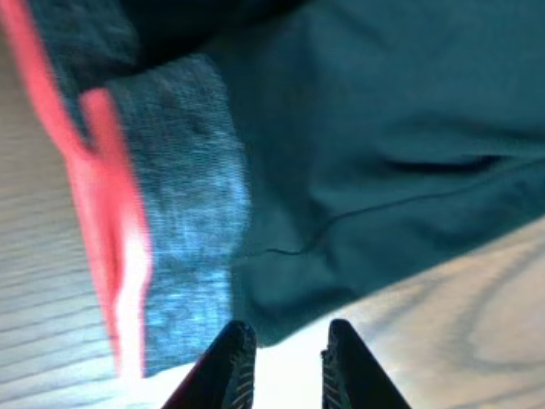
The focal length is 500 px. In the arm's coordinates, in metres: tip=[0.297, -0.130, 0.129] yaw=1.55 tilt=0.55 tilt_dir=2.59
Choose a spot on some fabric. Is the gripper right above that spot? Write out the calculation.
Fabric: at (391, 64)
Where the gripper would land: (188, 245)
Gap right in the picture: about 0.099 m
Gap up in the picture: about 0.089 m
Picture right, in the arm's axes = (cos(yaw), sin(yaw)) = (cos(1.55), sin(1.55)) = (0.021, 1.000)
Picture up, in the arm's axes = (-sin(yaw), cos(yaw)) = (-1.000, 0.021)
Move = gap right * picture right + gap up * picture up = 0.099 * (0.021, 1.000) + 0.089 * (-1.000, 0.021) = (-0.087, 0.101) m
New position = tip + move = (0.297, -0.130) + (-0.087, 0.101) = (0.210, -0.029) m
Length of the move = sqrt((-0.087)^2 + 0.101^2) = 0.133 m
Lined up (within 0.02 m)? 0.133 >= 0.02, so no
